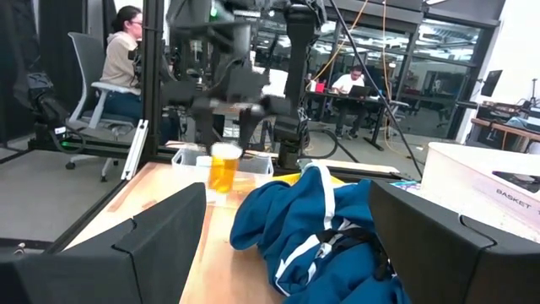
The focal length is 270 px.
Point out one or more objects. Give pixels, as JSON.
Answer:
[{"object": "bottle", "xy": [223, 171]}, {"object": "clear box", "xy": [191, 158]}]

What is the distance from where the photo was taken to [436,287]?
0.237 ft

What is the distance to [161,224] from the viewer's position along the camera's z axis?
0.071m

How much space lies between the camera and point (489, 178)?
0.239 metres

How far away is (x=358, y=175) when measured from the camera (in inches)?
30.45

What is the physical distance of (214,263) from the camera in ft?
1.283

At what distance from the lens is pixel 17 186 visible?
2018mm

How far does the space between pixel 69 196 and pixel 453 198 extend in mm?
2388

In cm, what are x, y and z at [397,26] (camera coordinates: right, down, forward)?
(208.8, -201.0, 440.0)

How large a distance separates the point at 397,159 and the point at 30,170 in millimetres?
3936

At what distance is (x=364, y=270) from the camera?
0.922 ft

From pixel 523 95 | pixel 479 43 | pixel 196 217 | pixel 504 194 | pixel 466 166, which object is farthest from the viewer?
pixel 479 43

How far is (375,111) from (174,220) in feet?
14.577

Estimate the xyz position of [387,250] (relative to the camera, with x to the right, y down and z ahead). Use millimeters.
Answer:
(41, 34, 95)

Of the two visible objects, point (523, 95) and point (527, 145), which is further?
point (523, 95)

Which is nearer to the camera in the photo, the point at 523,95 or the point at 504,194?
the point at 504,194

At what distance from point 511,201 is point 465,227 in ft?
0.696

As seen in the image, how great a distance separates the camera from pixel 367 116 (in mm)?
4131
